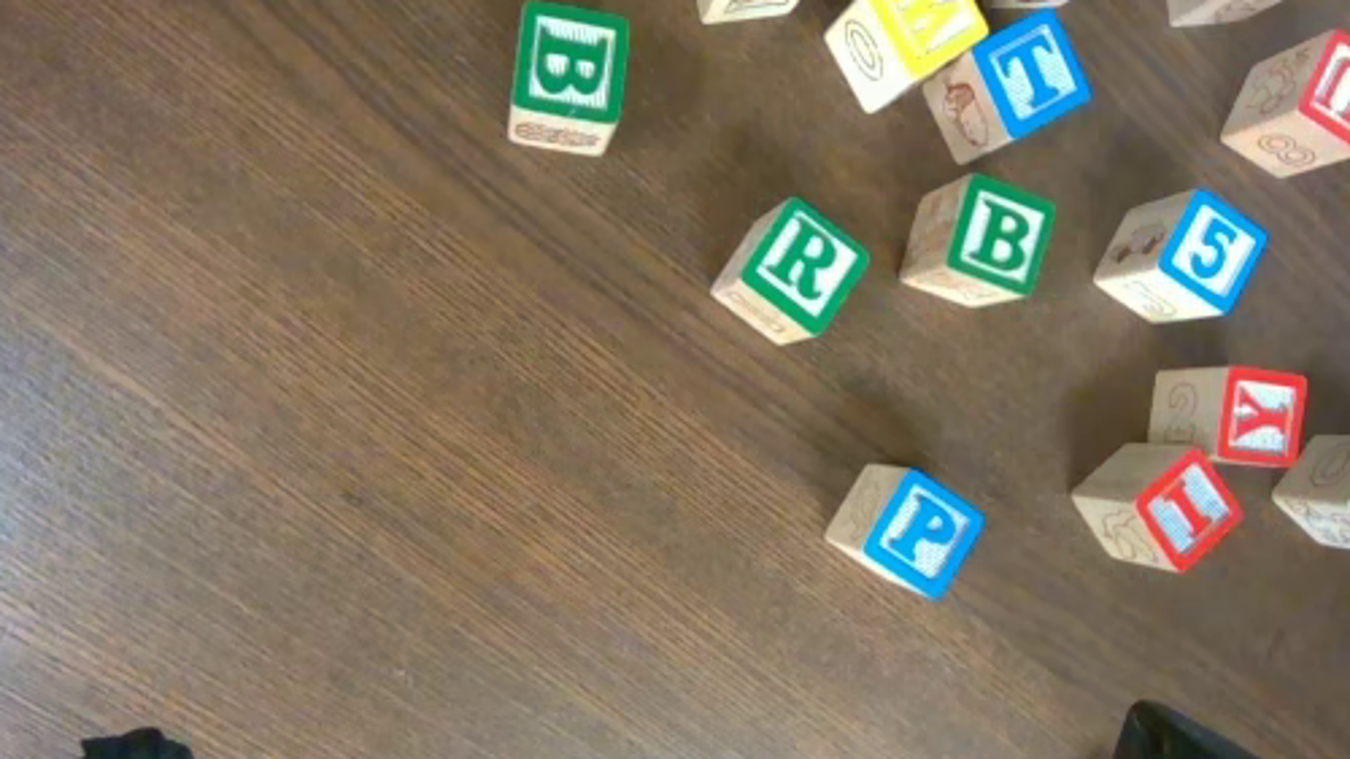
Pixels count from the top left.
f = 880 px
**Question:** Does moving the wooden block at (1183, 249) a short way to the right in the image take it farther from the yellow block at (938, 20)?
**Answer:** yes

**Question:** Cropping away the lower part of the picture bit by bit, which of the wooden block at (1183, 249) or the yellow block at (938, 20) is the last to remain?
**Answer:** the yellow block

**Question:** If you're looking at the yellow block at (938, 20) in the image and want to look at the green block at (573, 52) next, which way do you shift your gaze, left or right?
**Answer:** left

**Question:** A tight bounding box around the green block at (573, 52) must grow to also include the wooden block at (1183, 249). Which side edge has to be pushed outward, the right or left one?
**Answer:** right

